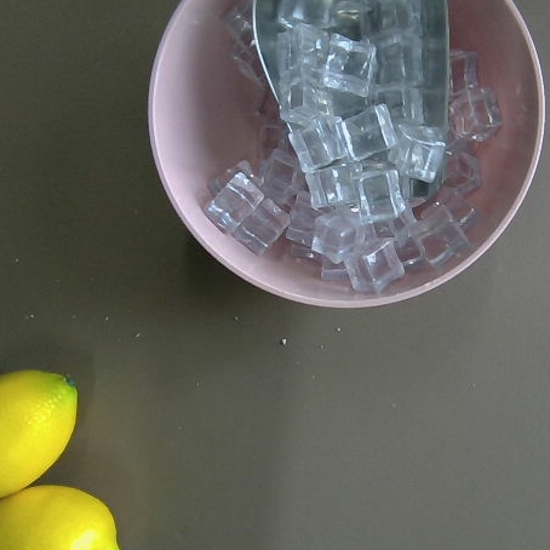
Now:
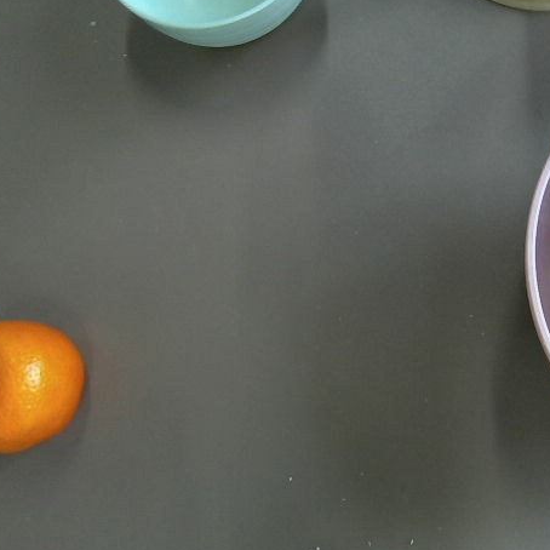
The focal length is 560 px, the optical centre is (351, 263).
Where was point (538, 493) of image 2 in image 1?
[211, 294]
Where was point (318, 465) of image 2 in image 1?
[40, 251]
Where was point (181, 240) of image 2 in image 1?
out of view
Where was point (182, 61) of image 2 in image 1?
out of view
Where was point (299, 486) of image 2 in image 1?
[23, 266]
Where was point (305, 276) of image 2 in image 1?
[52, 94]
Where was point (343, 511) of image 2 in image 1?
[55, 289]
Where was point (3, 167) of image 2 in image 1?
out of view
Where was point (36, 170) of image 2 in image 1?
out of view
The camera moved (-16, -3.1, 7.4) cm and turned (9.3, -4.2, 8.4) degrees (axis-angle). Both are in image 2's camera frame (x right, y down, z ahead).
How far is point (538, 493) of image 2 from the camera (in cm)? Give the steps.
In image 1: (211, 294)
Lens distortion: small
With the camera's turn undone = (211, 294) rotated by (-9.3, 4.2, -8.4) degrees = (264, 403)
Shift in x = 264 - 538 = -274 px
Pixels from centre = 264 - 351 = -87 px
Depth = (focal length · move right - pixels from centre · move ahead) / shift = (560 · (-16) - (-87) · 7.4) / (-274) = (-8960 - (-643.8)) / (-274) = -8316.2 / (-274) = 30.4 cm
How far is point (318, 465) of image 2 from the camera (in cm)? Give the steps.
In image 1: (40, 251)
Lens distortion: small
With the camera's turn undone = (40, 251) rotated by (-9.3, 4.2, -8.4) degrees = (95, 383)
Shift in x = 95 - 318 = -223 px
Pixels from centre = 95 - 351 = -256 px
Depth = (focal length · move right - pixels from centre · move ahead) / shift = (560 · (-16) - (-256) · 7.4) / (-223) = (-8960 - (-1894.4)) / (-223) = -7065.6 / (-223) = 31.7 cm
